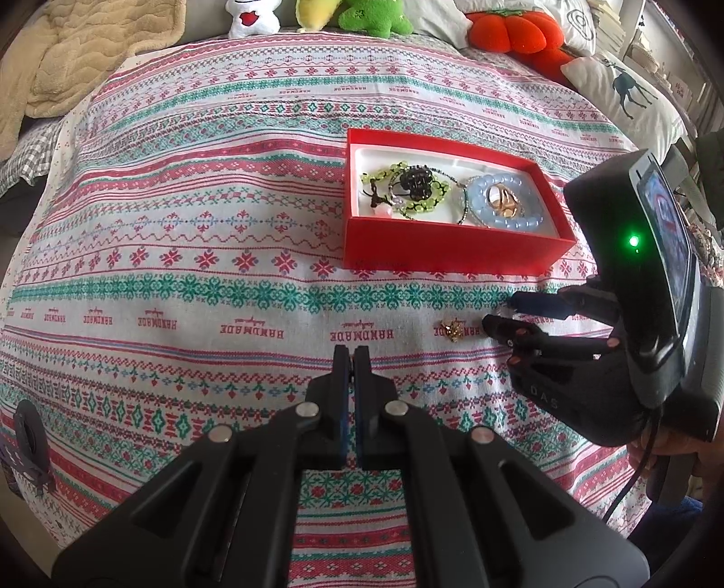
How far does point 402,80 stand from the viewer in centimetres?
29.5

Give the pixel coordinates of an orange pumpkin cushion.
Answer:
[516, 33]

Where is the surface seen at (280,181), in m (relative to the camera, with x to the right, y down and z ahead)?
(-0.058, -0.087, 0.218)

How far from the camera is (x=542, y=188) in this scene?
0.193 metres

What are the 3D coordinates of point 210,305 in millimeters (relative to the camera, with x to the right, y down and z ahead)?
(-90, 14, 163)

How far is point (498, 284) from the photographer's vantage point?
0.652 feet

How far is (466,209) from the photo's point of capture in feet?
0.596

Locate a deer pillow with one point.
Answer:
[629,91]

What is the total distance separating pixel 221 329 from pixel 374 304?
10.0 cm

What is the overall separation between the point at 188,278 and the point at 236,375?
7.2 centimetres

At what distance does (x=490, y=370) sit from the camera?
170 millimetres

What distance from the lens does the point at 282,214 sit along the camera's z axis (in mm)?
195

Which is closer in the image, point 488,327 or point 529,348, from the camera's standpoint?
point 529,348

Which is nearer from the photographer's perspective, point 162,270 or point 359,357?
point 359,357

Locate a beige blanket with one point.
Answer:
(68, 59)

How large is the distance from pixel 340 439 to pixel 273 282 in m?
0.125

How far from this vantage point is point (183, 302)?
0.519 ft

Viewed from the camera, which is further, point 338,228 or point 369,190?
point 338,228

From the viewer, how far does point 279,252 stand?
0.185 metres

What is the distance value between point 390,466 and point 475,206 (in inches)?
7.05
